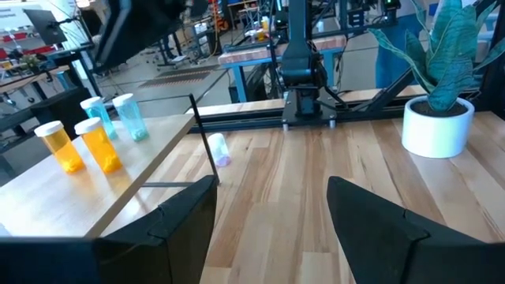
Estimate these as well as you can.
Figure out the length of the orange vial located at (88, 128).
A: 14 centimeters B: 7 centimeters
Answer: B
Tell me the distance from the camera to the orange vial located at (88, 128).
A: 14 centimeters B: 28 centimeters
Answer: B
